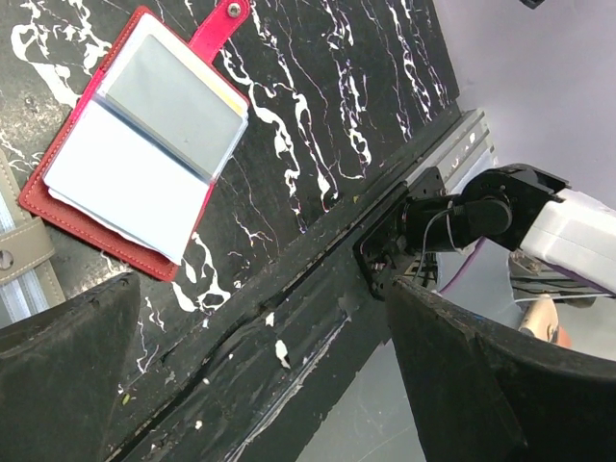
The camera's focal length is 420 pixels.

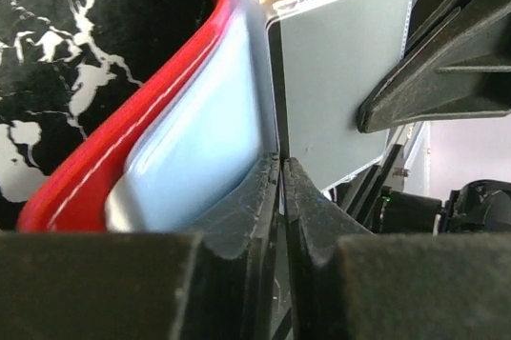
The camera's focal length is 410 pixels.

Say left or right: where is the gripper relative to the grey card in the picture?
left
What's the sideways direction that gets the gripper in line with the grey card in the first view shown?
left
